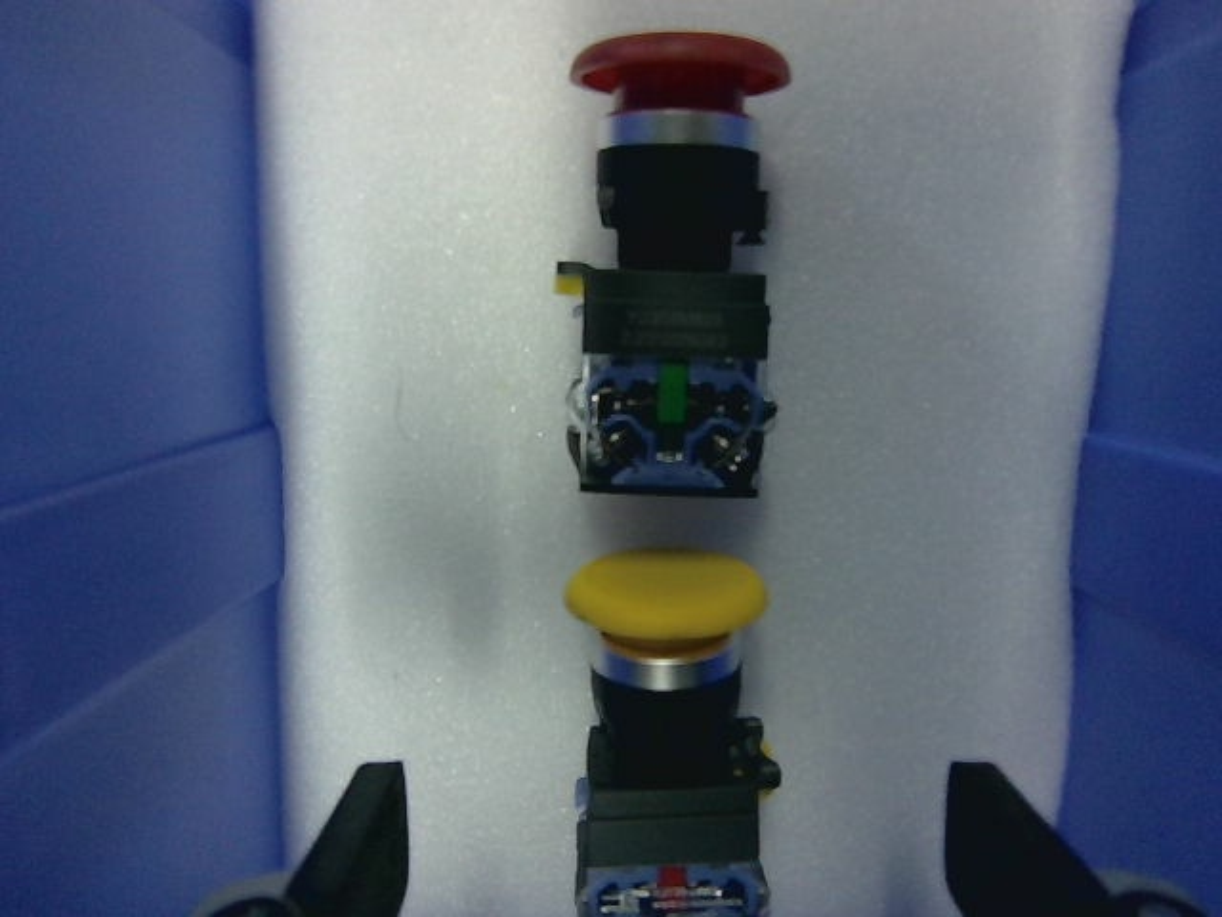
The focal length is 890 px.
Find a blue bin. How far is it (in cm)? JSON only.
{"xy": [115, 383], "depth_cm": 13.4}
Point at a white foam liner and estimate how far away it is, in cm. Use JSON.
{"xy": [917, 480], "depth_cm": 18.7}
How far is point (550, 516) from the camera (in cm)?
18.8
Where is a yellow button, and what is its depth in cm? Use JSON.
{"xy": [667, 598], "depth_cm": 16.4}
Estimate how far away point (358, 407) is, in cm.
18.5
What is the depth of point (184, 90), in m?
0.151
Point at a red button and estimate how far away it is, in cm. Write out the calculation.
Pixel: (678, 65)
Edges: (571, 69), (789, 73)
Apparent size = √((789 - 571)² + (73 - 69)²) = 218 px
Actual size ≈ 3.7 cm
Distance from the camera = focal length · actual size / apparent size = 890 · 3.7 / 218 = 15.1 cm
